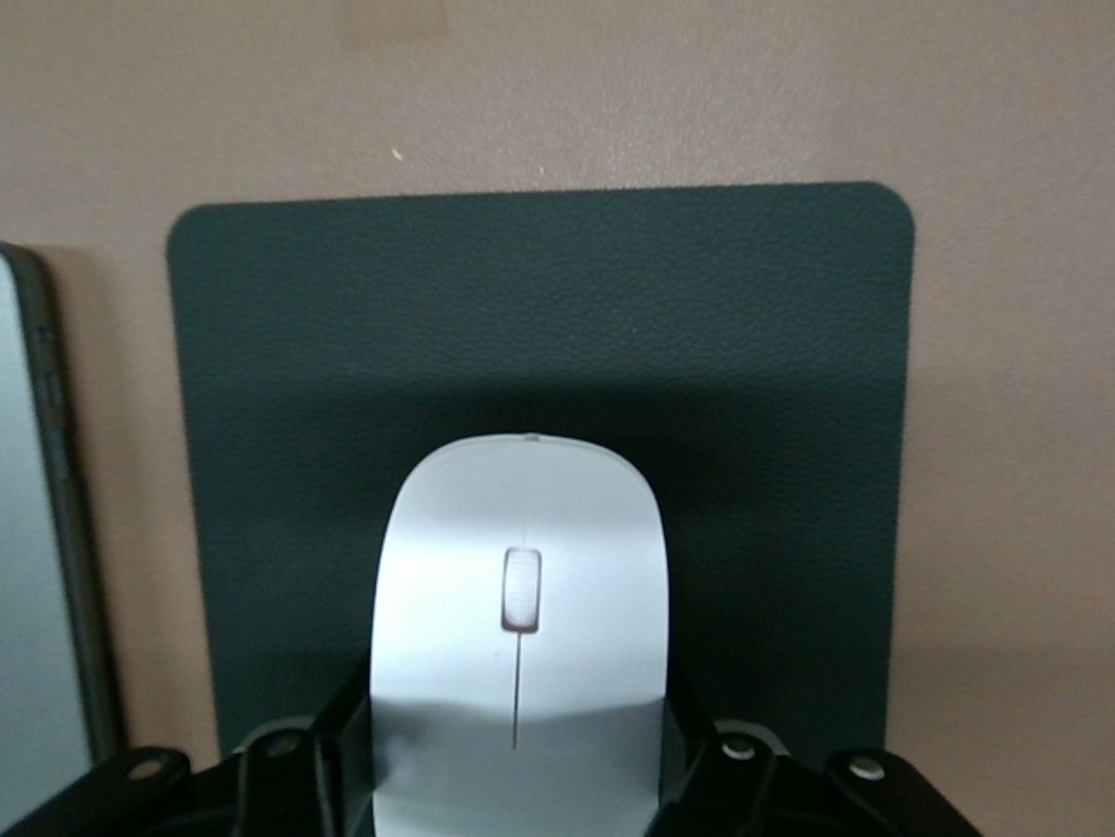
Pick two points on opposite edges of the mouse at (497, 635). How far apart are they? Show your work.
Physical size ~ 5.9 cm
Opposite edges: (371, 635), (668, 635)
Size in the image = 668 - 371 = 297 px
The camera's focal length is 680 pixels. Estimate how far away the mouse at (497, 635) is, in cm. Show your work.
Depth = focal length * physical size / size in the image = 680 * 5.9 / 297 = 13.5 cm
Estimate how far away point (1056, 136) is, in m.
0.14
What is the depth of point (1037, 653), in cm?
15.0
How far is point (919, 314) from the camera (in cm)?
14.1
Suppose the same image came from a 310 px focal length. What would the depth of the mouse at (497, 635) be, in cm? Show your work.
Depth = focal length * physical size / size in the image = 310 * 5.9 / 297 = 6.2 cm
